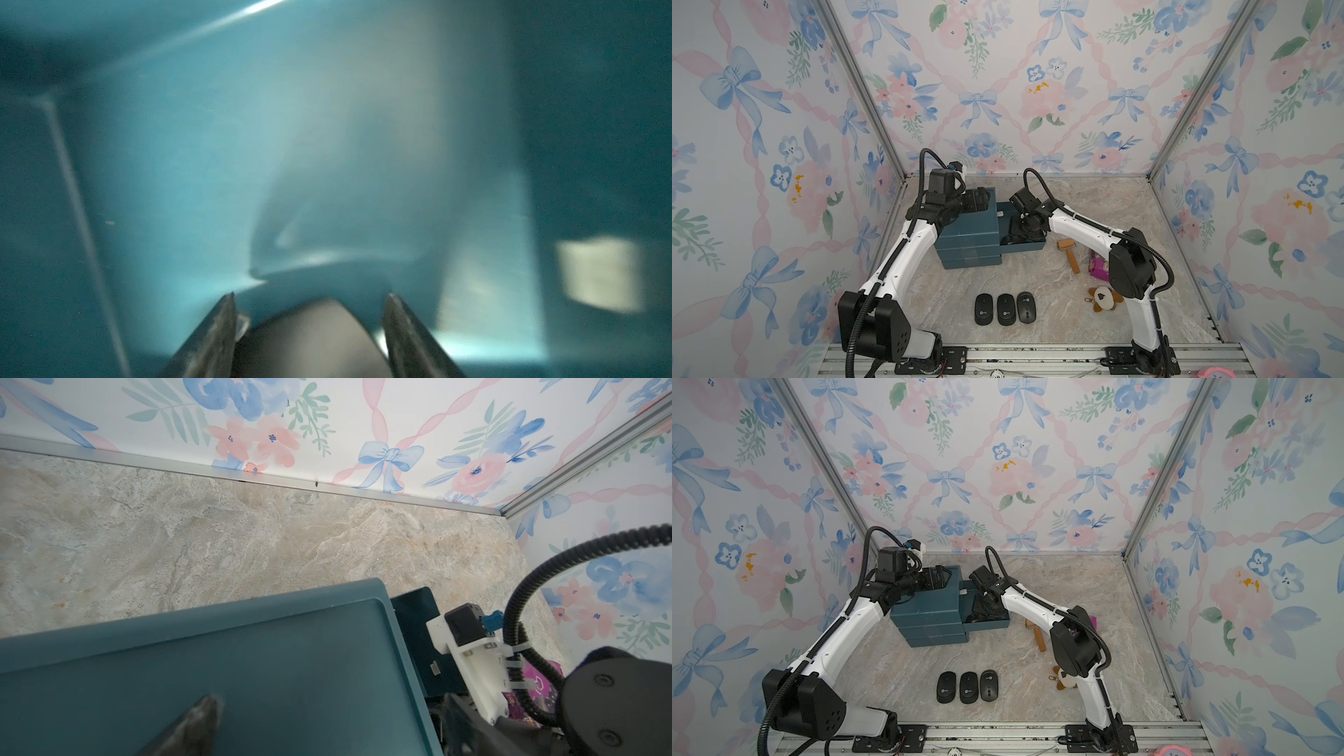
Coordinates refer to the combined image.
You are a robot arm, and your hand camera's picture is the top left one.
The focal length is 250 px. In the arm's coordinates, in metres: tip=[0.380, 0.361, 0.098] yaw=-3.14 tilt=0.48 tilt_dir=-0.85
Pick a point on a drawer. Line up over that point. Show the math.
Drawer: at (169, 177)
Where the gripper would land: (334, 278)
Offset right in the picture ≈ -0.072 m
Offset up in the picture ≈ 0.044 m
Picture right, in the arm's axes = (cos(yaw), sin(yaw)) = (cos(-3.14), sin(-3.14)) = (-1.000, -0.002)
Picture up, in the arm's axes = (-sin(yaw), cos(yaw)) = (0.002, -1.000)
Move = offset right × picture right + offset up × picture up = -0.072 × (-1.000, -0.002) + 0.044 × (0.002, -1.000) = (0.072, -0.044) m
Goal = tip + move = (0.380, 0.361) + (0.072, -0.044) = (0.452, 0.317) m
Length of the move = √(0.072² + (-0.044)²) = 0.084 m
Lined up before the move (within 0.02 m)? 0.084 ≥ 0.02, so no
